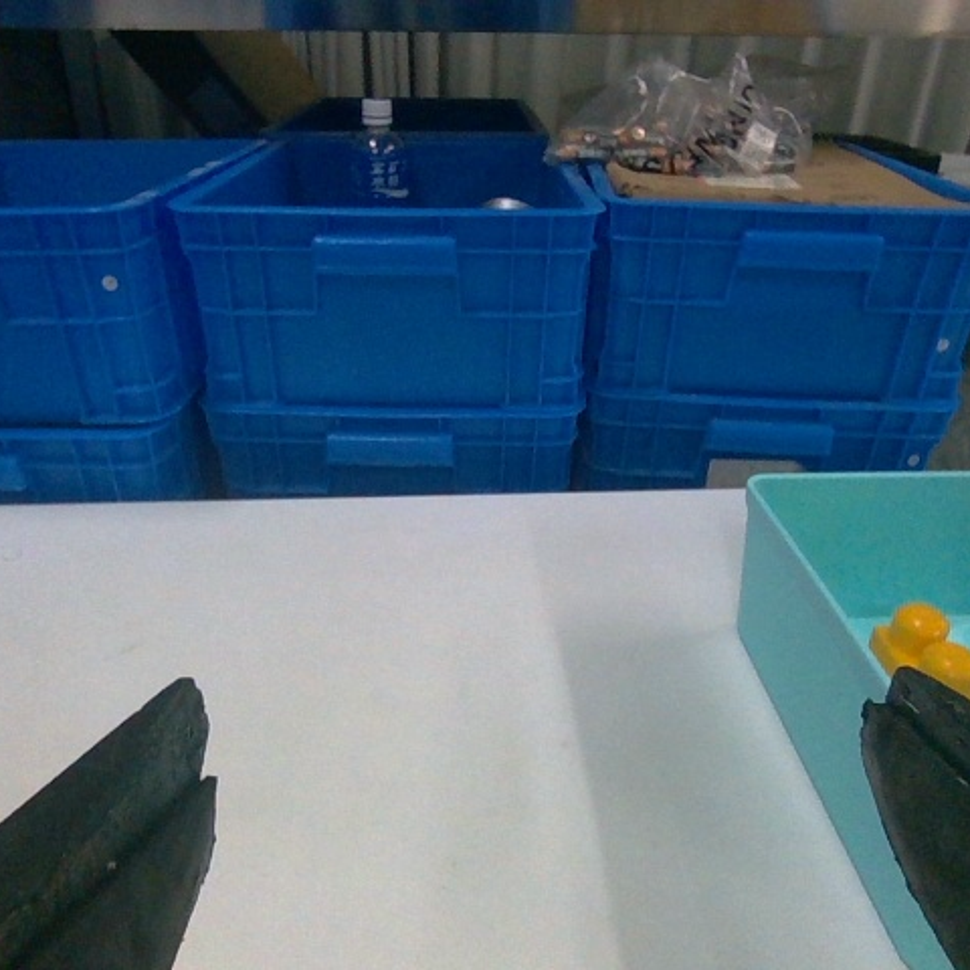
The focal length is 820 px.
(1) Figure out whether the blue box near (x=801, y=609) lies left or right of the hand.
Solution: right
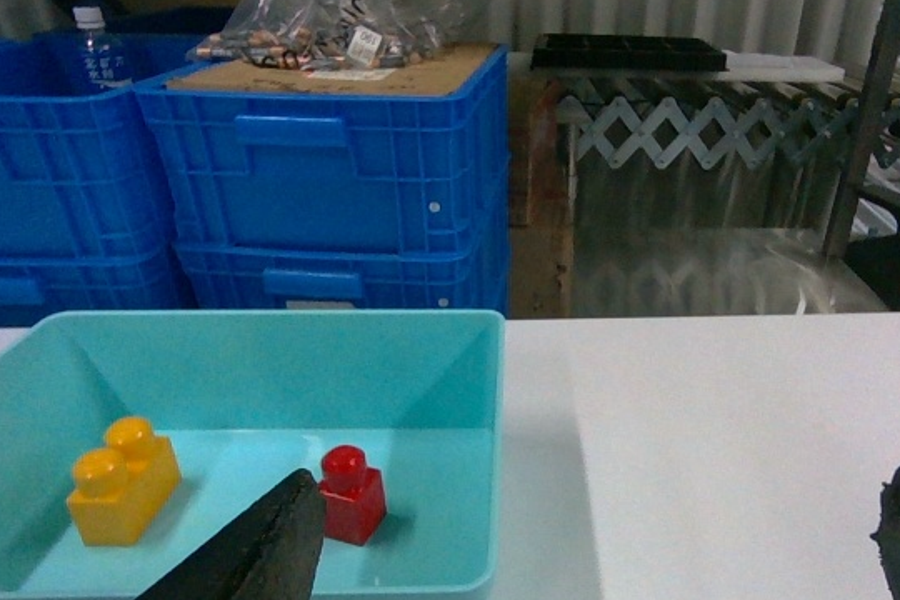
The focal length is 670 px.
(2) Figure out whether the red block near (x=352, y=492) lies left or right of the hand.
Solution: left
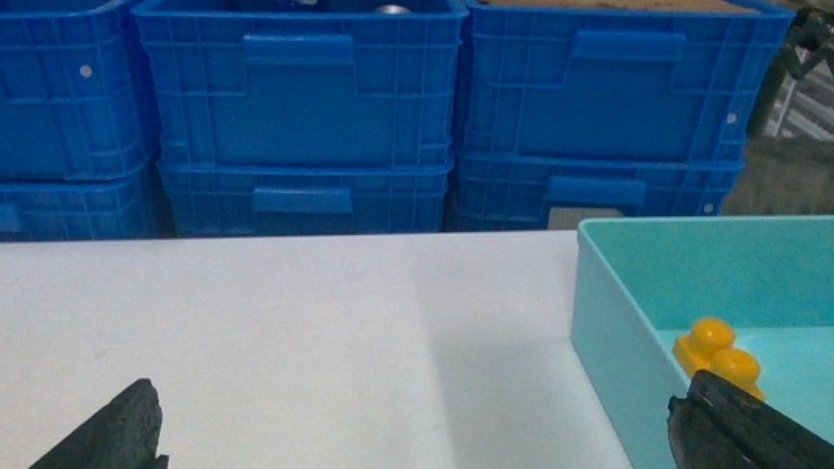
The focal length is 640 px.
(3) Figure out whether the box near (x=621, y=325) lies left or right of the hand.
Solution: right
